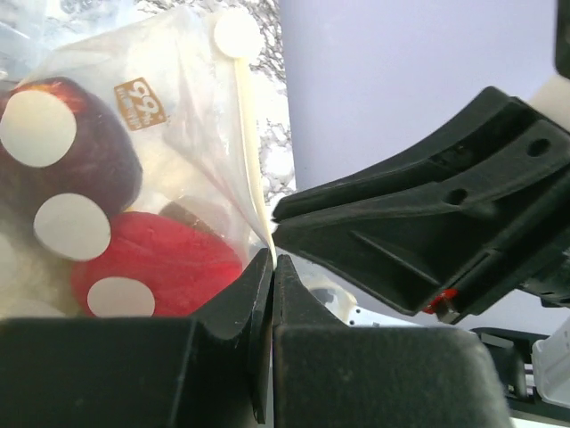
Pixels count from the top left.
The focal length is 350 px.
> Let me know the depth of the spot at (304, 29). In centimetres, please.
Approx. 65.9 centimetres.
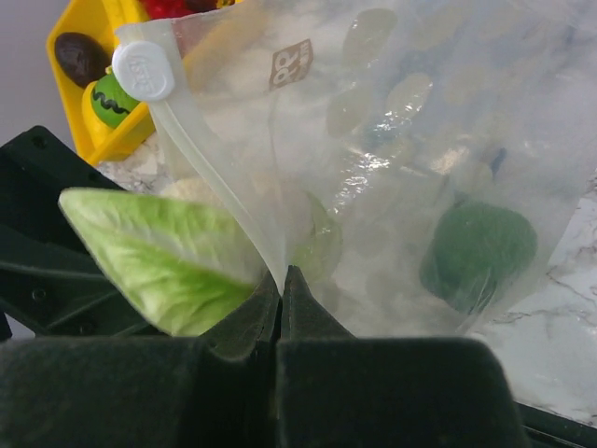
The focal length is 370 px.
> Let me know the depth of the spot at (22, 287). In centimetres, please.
Approx. 17.7 centimetres.
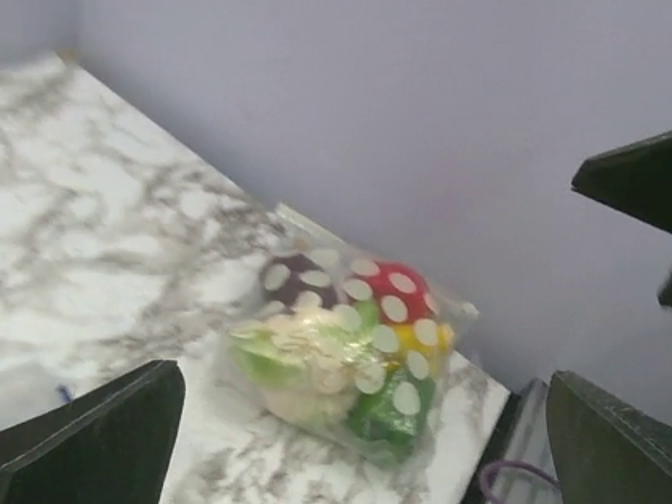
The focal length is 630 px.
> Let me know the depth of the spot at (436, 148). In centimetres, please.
Approx. 69.5 centimetres.
